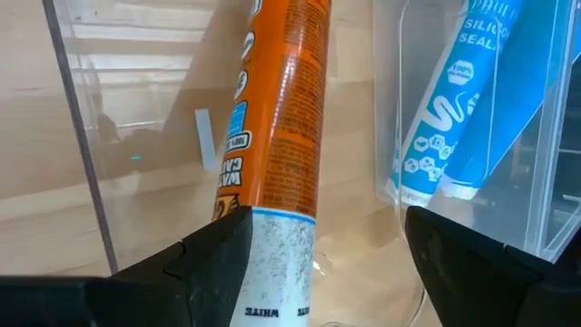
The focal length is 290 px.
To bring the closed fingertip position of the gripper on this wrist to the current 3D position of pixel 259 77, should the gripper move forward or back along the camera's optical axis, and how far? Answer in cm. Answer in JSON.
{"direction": "forward", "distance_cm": 2.8}

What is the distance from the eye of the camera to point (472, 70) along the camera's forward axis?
0.267 meters

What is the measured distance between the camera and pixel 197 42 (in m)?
0.196

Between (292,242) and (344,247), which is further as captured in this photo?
(344,247)

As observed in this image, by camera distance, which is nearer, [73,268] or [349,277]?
[73,268]

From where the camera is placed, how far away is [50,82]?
15.3 cm

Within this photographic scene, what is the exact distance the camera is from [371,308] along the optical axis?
362mm

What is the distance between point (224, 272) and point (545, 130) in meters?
0.289

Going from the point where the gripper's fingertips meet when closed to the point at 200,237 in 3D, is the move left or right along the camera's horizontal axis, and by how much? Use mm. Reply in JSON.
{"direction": "left", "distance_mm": 35}

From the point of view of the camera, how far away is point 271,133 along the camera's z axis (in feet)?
0.421

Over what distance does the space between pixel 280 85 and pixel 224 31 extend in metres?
0.102

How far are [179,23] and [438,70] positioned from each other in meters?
0.234

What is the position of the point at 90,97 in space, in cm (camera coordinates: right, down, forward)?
(-11.5, -3.9, 16.5)

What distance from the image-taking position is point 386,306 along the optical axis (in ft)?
1.252

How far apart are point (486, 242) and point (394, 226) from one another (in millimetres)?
309

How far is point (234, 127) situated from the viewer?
0.451 feet

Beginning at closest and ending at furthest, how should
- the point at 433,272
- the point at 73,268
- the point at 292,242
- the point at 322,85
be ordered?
1. the point at 433,272
2. the point at 292,242
3. the point at 322,85
4. the point at 73,268

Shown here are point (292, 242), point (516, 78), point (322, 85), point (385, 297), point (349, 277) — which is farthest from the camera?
point (385, 297)

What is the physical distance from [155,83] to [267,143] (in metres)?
0.104

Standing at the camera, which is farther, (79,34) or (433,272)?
(79,34)

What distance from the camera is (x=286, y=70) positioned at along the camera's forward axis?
0.137 metres

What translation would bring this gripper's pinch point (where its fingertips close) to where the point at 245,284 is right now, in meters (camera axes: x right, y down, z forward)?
(-0.028, 0.026, 0.002)

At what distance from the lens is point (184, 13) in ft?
0.619

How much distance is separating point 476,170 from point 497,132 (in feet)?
0.139

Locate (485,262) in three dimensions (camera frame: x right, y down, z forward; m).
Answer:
(0.044, 0.022, 0.067)

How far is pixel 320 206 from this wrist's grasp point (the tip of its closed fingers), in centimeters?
17.8

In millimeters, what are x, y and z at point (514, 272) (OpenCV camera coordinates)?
(46, 22, 60)
